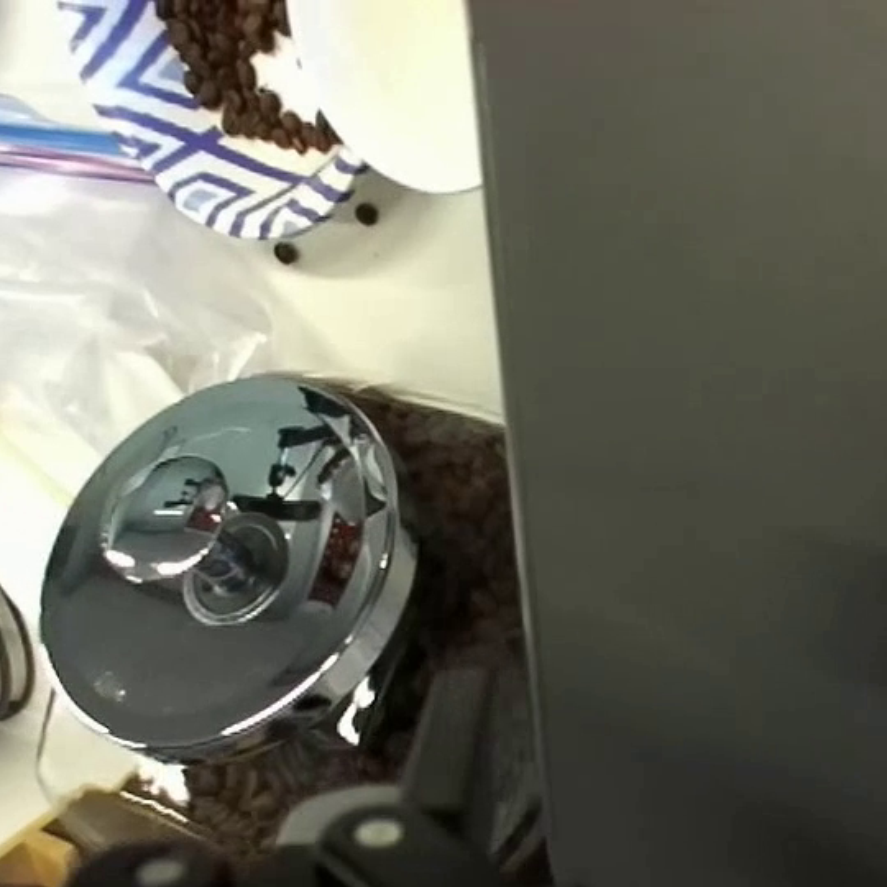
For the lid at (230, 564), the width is 121 millimetres.
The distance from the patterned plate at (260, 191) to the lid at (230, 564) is 188 millimetres.
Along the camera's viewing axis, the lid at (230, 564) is 366 millimetres out.
